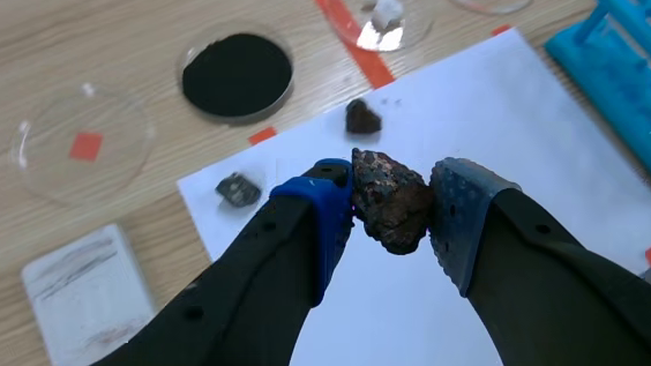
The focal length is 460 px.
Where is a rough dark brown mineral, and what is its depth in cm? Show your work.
Location: (391, 196)
Edge pixels: (353, 202), (432, 202)
Apparent size = 432 - 353 = 79 px
Physical size ~ 2.4 cm
Depth = focal length * physical size / apparent size = 460 * 2.4 / 79 = 14.0 cm
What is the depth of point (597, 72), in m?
0.348
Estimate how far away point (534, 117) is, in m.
0.347
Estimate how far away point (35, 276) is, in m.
0.274
